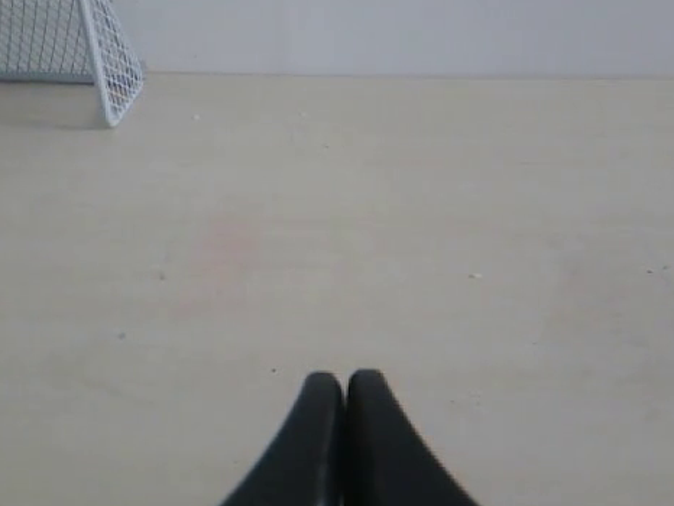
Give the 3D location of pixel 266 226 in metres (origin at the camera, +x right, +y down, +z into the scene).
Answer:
(-0.047, -0.018, 0.475)

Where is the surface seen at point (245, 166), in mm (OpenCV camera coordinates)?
(-69, -65, 538)

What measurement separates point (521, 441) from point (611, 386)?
6.2cm

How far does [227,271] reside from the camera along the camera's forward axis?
1.435 feet

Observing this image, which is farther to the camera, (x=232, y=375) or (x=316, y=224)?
(x=316, y=224)

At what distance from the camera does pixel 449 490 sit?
81 mm

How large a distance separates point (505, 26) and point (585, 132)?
0.419 feet

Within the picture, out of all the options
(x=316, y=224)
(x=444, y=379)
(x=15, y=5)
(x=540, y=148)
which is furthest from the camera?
(x=15, y=5)

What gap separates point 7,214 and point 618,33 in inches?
20.42

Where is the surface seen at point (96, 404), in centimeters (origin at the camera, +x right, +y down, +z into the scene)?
(-11.7, 7.3, 35.4)

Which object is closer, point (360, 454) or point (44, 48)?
point (360, 454)

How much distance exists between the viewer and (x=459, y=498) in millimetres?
80

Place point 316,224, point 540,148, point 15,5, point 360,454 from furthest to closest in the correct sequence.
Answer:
point 15,5 → point 540,148 → point 316,224 → point 360,454

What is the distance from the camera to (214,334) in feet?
1.287

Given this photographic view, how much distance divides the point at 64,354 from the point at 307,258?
0.149 m

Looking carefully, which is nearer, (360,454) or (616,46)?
(360,454)

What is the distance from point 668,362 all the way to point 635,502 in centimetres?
9.3

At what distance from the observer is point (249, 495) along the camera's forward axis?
0.262ft

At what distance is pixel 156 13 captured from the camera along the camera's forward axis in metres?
0.648

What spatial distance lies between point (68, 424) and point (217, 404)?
69 millimetres

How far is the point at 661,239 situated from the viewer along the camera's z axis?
17.98 inches

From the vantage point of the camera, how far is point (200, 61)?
67.6 cm

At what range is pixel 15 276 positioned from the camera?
43.4 centimetres
